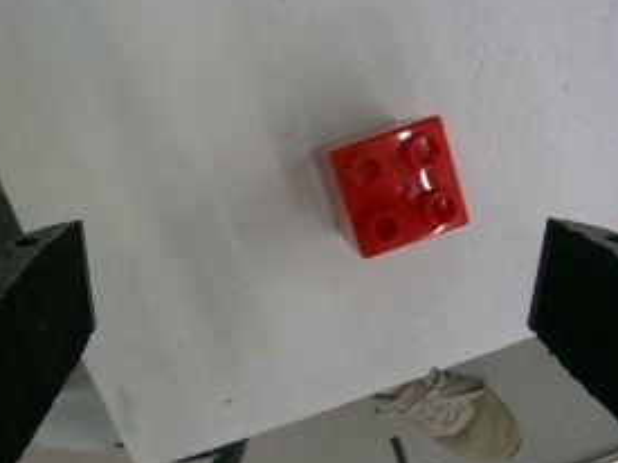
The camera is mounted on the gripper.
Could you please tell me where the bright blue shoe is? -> The shoe is beige, not bright blue; it's on the floor near the bottom right.
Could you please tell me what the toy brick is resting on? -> The toy brick is resting on a white surface.
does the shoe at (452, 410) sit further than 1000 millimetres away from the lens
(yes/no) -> no
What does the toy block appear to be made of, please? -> It appears to be made of shiny plastic.
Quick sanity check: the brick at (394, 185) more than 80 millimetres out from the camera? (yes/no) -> yes
